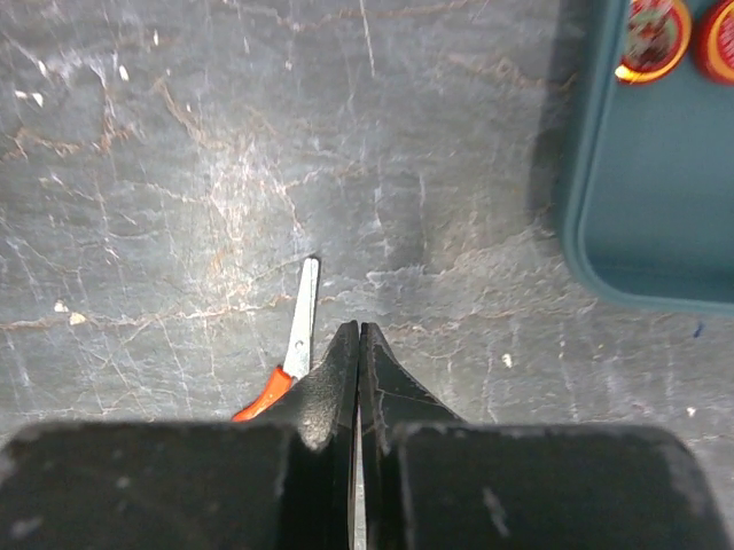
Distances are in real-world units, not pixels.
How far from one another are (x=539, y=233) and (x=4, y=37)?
0.188 meters

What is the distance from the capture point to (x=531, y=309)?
0.580ft

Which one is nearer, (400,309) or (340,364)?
(340,364)

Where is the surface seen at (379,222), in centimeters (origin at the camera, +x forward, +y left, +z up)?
(17.1, -0.4, 1.8)

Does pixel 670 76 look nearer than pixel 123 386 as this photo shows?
Yes

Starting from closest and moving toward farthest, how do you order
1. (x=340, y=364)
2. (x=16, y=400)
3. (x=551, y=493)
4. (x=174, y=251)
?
(x=551, y=493) < (x=340, y=364) < (x=174, y=251) < (x=16, y=400)

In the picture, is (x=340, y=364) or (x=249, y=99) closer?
(x=340, y=364)

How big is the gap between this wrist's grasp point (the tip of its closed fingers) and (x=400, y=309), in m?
0.033

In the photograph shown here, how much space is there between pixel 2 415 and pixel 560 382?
0.221 meters

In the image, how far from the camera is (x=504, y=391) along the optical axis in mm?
186

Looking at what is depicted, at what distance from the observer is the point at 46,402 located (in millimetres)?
197

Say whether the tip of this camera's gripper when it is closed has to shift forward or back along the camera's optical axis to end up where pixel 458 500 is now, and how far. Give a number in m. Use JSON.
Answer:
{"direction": "back", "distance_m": 0.119}

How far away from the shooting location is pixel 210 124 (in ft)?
0.539

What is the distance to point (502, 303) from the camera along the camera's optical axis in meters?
0.177

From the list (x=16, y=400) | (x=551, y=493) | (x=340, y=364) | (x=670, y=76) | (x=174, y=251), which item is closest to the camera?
(x=551, y=493)

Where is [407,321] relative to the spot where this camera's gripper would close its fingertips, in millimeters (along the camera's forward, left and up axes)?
(31, -17, 0)

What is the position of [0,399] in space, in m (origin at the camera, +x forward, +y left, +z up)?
(0.197, 0.148, -0.050)

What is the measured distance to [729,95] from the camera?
0.503 feet

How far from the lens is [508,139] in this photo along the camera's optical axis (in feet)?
0.529

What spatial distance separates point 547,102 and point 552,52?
0.015 metres

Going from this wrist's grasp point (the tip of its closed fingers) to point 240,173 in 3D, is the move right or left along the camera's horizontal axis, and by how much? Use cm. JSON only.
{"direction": "left", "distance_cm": 4.1}

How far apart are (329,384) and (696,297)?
0.387ft

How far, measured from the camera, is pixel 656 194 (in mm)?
163

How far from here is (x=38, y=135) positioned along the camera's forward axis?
168 mm

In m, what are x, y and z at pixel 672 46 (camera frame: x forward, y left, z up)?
(0.143, -0.089, 0.066)

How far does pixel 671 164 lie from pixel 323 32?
0.119 m

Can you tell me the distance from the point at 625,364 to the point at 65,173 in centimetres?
21.1
